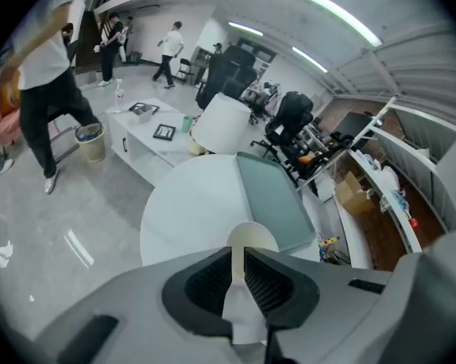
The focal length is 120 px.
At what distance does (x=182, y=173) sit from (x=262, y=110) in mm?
3183

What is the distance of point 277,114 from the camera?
1518mm

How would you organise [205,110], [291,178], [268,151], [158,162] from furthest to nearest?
[268,151] → [291,178] → [158,162] → [205,110]

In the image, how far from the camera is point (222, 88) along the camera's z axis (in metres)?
1.142

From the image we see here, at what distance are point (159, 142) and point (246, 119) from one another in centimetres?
50.6

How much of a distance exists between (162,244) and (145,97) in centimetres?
278.6

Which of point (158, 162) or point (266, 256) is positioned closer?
point (266, 256)

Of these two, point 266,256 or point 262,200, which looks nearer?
point 266,256

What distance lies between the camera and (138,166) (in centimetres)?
83.5

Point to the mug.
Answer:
[251, 236]

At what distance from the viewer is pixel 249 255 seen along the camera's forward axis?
0.092 meters

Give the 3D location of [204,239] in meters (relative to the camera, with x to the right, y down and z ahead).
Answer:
(-0.044, 0.104, 0.205)

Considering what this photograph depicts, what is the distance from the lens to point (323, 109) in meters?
3.489

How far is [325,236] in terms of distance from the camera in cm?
111.2

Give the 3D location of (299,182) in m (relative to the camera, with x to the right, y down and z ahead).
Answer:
(1.257, -0.011, 1.898)

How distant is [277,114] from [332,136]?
73.86 inches

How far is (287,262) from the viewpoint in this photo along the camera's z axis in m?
0.064

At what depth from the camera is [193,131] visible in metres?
0.434
